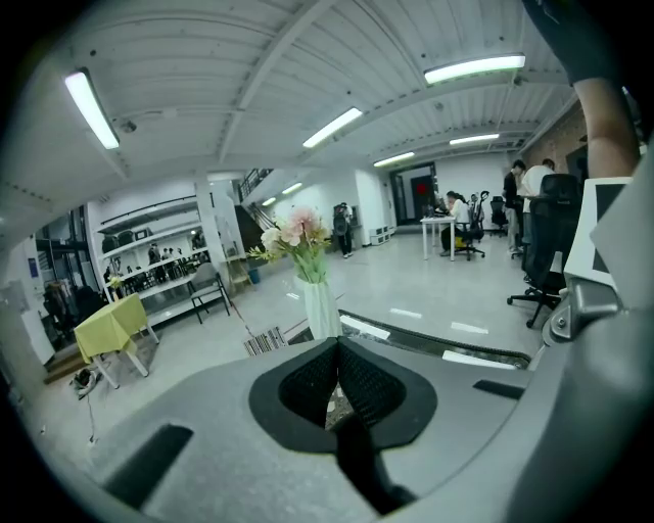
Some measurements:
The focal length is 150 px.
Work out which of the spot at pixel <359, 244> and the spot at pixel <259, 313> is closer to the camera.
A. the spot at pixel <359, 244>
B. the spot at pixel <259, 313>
B. the spot at pixel <259, 313>
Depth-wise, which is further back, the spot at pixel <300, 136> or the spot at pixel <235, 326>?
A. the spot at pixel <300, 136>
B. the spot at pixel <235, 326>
A. the spot at pixel <300, 136>
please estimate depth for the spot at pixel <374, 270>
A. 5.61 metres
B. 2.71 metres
B. 2.71 metres
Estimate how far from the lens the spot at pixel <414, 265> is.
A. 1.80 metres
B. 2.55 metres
B. 2.55 metres
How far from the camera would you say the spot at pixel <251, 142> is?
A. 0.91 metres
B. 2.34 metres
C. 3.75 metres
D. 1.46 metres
B. 2.34 metres
